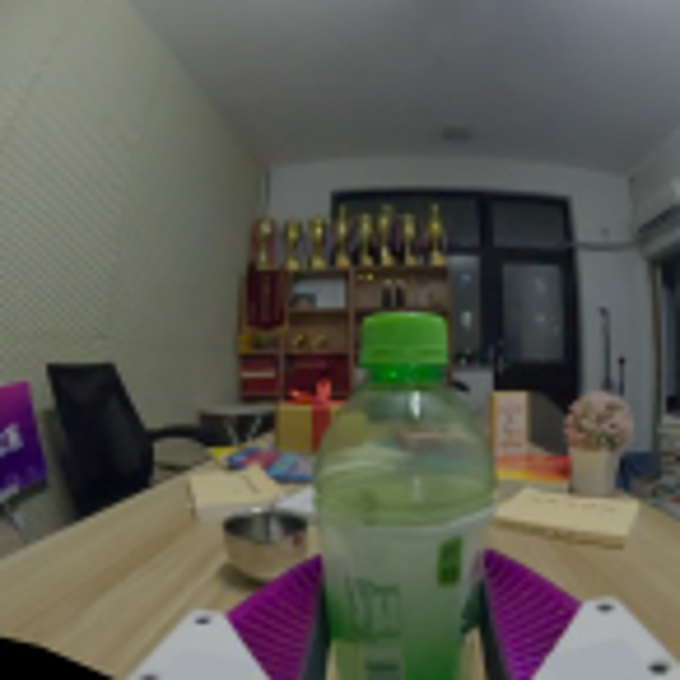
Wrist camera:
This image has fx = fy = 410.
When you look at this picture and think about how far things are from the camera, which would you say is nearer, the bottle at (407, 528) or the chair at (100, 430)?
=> bottle
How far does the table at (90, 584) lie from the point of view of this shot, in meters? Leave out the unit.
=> 0.286
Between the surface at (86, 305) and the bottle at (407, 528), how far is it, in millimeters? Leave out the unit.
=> 2001
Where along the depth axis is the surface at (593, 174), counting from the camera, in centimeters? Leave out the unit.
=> 335.5
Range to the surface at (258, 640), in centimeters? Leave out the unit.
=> 8.0
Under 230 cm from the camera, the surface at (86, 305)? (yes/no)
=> yes
